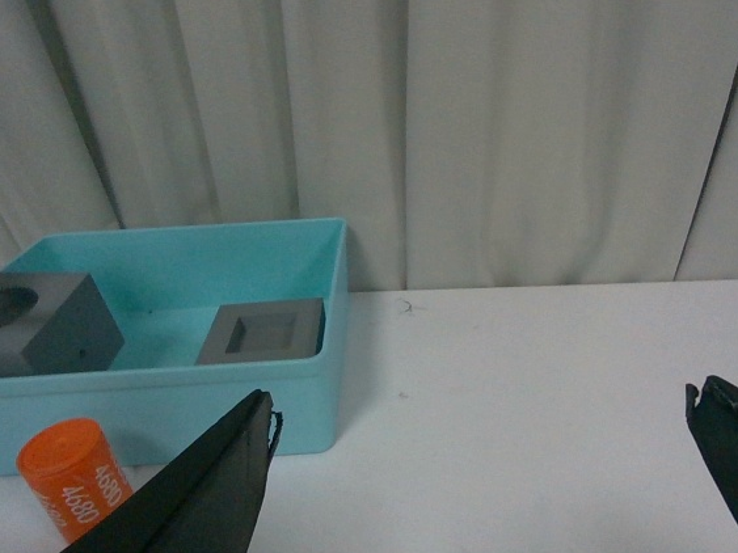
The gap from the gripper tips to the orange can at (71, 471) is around 31.6 cm.
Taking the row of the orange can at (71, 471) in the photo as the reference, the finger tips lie above it.
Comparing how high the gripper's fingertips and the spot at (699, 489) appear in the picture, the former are higher.
